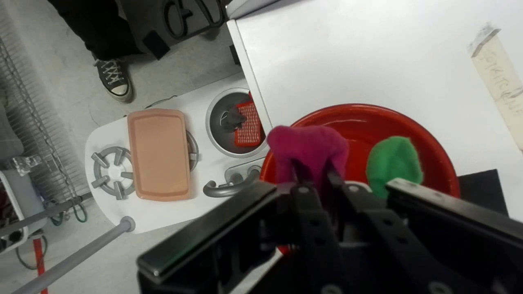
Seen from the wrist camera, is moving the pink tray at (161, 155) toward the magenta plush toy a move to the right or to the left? right
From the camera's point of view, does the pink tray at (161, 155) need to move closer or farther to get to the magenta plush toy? closer
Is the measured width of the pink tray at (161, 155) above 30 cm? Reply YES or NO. NO
